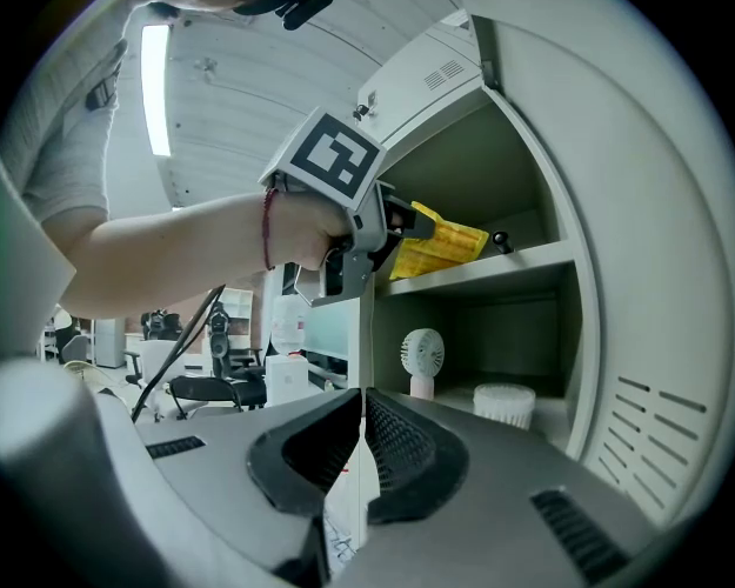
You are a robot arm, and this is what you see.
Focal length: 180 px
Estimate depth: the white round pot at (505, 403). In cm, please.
~12.7 centimeters
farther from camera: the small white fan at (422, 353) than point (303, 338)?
No
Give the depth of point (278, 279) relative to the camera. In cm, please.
~364.9 centimeters
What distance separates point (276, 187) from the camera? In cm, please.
~11.5 centimeters
